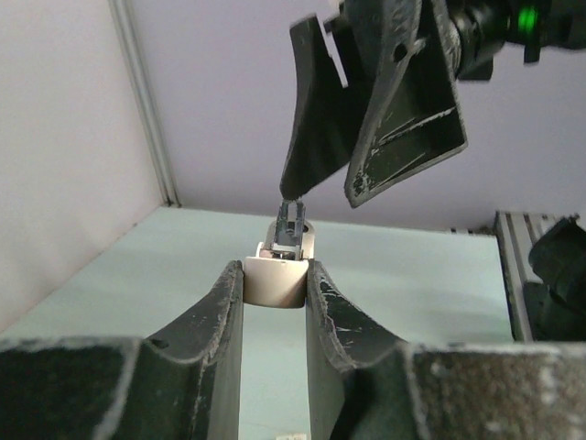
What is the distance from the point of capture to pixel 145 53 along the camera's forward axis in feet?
2.643

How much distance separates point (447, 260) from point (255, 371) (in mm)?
619

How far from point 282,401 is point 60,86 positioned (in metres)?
0.620

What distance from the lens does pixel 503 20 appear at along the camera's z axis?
276mm

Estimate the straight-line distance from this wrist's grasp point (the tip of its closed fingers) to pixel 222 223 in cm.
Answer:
68.4

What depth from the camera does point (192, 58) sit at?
779 mm

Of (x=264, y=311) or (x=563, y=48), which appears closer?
(x=563, y=48)

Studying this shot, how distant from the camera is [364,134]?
20.4 cm

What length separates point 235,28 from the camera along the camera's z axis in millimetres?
724

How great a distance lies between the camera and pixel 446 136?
0.741 ft

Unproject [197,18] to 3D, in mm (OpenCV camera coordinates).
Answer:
(-182, -380, 736)

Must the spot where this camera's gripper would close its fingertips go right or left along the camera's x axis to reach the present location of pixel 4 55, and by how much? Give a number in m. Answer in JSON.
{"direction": "left", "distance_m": 0.421}

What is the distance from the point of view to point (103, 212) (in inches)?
30.41

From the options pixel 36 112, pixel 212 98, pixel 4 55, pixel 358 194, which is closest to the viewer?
pixel 358 194

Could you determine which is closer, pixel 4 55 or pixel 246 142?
pixel 4 55

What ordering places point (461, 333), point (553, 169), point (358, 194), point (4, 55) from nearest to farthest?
point (358, 194) < point (461, 333) < point (4, 55) < point (553, 169)

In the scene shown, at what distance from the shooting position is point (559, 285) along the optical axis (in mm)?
411

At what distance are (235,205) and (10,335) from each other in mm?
500

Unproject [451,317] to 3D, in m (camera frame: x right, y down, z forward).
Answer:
(0.215, 0.133, 0.537)

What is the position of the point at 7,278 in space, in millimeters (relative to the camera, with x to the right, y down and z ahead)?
(-443, 90, 594)

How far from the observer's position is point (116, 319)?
586 millimetres

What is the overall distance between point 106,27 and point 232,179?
38.5cm

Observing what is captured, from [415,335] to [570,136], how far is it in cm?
43.3

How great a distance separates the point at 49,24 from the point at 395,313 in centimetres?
70.8

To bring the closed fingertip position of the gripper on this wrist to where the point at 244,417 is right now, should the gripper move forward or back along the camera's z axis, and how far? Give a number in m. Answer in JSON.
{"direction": "back", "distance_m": 0.089}

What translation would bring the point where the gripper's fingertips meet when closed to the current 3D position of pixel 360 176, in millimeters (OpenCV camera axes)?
(40, -40, 54)
